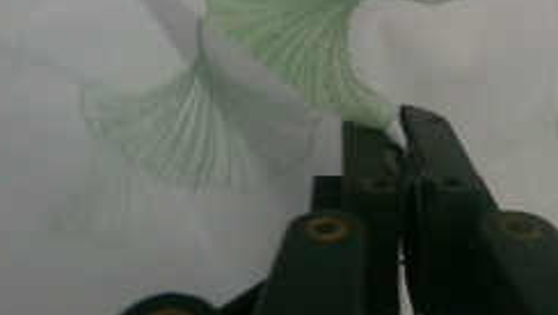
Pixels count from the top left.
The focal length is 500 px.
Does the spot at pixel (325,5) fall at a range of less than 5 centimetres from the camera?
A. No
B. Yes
A

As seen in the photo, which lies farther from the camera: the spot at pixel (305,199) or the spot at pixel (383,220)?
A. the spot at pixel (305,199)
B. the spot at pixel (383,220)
A

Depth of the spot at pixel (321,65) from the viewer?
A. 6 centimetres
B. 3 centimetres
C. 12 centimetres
C

